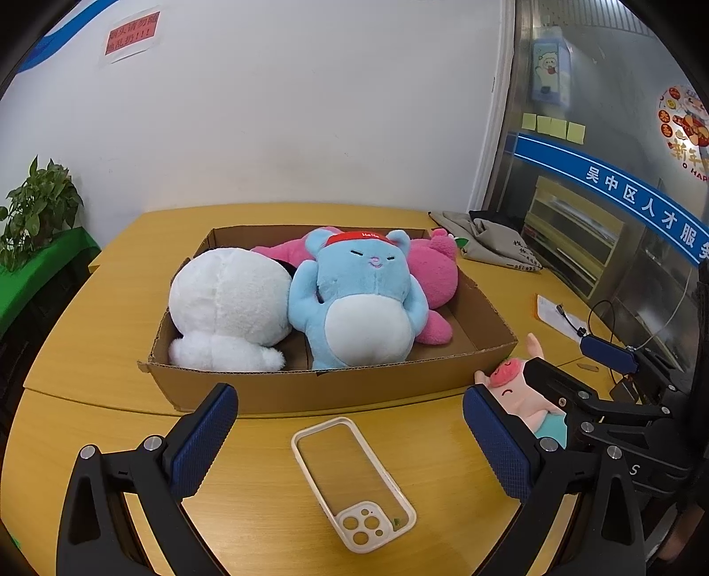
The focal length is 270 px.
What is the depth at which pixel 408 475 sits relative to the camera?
0.245 meters

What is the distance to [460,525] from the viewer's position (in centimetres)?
19.6

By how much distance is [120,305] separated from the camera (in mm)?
379

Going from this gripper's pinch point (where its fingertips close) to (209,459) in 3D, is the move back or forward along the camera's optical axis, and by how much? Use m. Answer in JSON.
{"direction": "back", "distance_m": 0.054}

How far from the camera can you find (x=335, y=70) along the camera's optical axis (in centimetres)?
63.1

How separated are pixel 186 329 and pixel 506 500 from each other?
1.357 feet

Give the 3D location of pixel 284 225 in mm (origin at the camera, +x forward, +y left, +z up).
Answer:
(496, 127, 151)

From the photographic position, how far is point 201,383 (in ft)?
0.742

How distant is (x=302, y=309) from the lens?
0.306 metres

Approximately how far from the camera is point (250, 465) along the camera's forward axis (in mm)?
233

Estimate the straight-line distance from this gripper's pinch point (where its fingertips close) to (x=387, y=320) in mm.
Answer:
166

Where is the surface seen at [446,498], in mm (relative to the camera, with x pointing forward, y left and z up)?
(223, -102, -206)

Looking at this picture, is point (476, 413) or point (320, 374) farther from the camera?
point (320, 374)

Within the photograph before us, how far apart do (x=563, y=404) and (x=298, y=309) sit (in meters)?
0.271

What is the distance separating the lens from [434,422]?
302mm

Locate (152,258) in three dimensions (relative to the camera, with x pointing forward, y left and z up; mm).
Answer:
(519, 475, 111)

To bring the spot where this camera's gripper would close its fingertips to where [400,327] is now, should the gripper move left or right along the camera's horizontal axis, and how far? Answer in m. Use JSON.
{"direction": "right", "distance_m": 0.055}

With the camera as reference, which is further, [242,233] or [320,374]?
[242,233]

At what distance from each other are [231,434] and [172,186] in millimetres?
892

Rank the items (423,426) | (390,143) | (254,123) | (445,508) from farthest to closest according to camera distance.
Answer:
(390,143), (254,123), (423,426), (445,508)

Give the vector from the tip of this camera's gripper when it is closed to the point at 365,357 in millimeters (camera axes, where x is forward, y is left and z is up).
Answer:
(153, -16, -21)

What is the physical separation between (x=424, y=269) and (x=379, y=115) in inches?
27.10

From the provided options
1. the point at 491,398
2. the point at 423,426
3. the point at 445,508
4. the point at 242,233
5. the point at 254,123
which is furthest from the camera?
the point at 254,123

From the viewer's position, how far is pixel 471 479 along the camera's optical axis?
0.788 ft

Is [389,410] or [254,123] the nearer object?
[389,410]

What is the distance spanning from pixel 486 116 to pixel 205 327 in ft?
3.851

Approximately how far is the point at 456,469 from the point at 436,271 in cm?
28.2
